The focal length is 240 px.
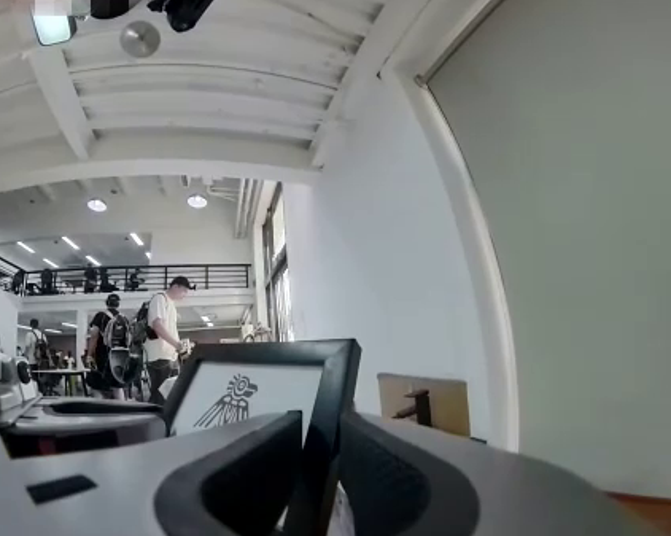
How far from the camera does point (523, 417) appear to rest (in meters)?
0.696

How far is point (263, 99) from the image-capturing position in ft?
5.190

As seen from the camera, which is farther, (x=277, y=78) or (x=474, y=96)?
(x=277, y=78)

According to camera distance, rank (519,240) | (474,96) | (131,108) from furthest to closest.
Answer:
(131,108) → (474,96) → (519,240)

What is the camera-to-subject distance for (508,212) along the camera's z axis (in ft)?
2.872

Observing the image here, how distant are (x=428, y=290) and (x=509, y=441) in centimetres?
69.4

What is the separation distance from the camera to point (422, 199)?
106.0 centimetres

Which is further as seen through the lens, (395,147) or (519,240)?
(395,147)

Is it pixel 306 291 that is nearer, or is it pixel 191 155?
pixel 191 155

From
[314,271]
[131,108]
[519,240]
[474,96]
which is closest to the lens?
[519,240]

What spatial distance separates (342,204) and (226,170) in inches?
40.65

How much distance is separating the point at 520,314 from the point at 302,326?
7.383ft

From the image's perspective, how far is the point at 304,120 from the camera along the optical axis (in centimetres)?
185.6

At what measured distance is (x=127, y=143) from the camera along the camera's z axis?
58.42 inches

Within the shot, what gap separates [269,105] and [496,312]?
197.9 cm

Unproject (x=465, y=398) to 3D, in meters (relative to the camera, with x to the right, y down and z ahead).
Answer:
(0.495, 0.475, 0.769)

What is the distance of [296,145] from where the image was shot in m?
2.110

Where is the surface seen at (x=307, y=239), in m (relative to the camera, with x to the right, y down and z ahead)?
(-0.293, -0.307, 2.551)

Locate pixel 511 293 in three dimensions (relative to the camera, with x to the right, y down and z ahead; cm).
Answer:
(70.0, 8.6, 84.6)

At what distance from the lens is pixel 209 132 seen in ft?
5.770

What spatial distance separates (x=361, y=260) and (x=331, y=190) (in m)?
0.767

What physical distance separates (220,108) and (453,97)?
159.1 centimetres

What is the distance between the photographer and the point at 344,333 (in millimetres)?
1739
